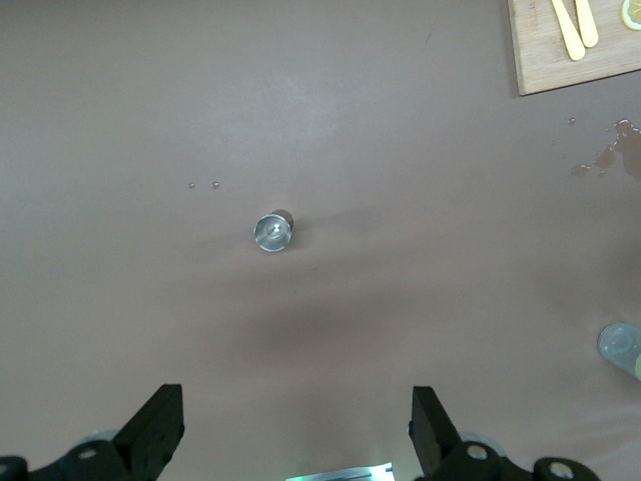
The arm's lateral step to align the jaws with the metal cup is 6.7 centimeters left.
For the arm to point straight at the metal cup, its up/down shift in the gripper's own frame is 4.3 centimeters up.
Along where the gripper points, the separation between its tips and the metal cup is 41.8 centimeters.
